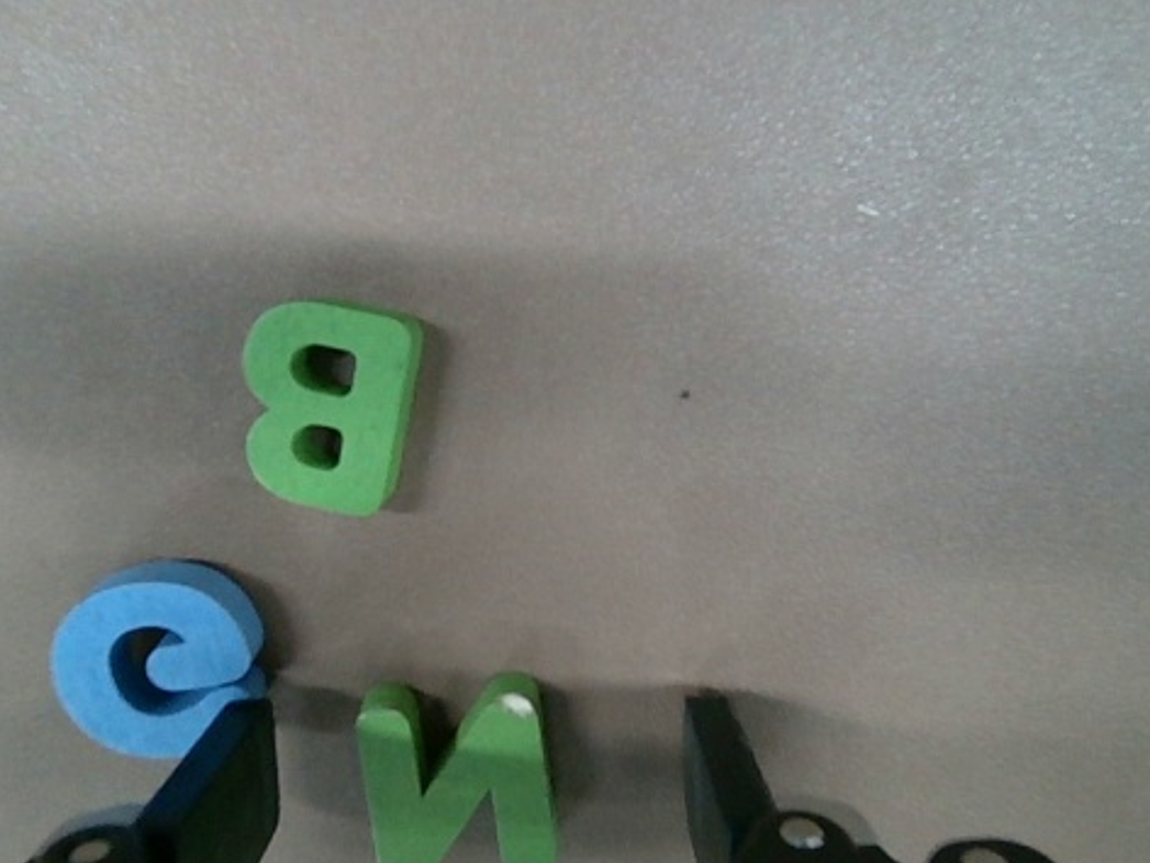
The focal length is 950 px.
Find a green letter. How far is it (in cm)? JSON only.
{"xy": [495, 759], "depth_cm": 14.7}
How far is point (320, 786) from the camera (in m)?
0.16
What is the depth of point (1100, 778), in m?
0.15
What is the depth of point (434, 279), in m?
0.14
